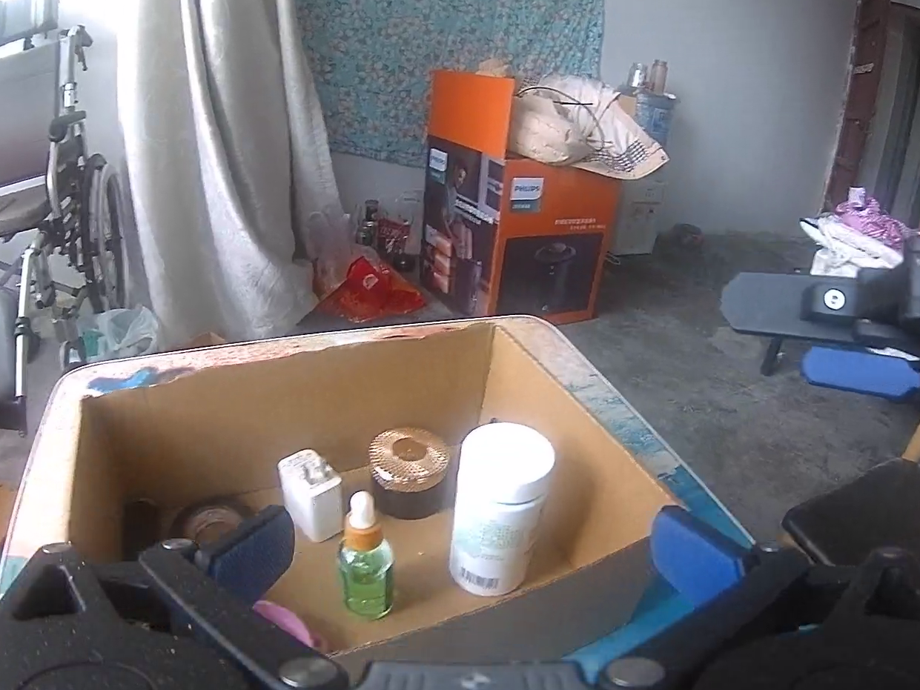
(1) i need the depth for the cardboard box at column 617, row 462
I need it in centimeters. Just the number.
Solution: 32.4
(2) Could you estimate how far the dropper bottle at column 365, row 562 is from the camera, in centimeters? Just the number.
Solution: 30.1
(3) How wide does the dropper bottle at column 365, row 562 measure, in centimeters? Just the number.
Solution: 3.3
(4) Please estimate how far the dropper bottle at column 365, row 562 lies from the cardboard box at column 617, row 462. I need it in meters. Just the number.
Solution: 0.160
